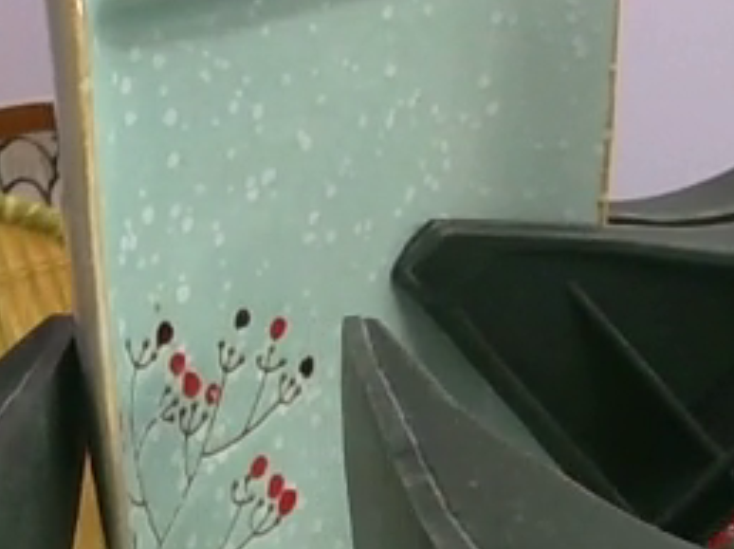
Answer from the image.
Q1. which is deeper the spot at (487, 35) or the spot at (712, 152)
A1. the spot at (712, 152)

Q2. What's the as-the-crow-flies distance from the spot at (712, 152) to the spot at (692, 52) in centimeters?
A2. approx 6.9cm

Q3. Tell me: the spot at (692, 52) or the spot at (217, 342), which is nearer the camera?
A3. I'd say the spot at (217, 342).

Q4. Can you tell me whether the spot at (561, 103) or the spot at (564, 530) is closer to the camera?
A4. Pretty sure it's the spot at (564, 530).

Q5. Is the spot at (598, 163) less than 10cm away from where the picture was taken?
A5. no

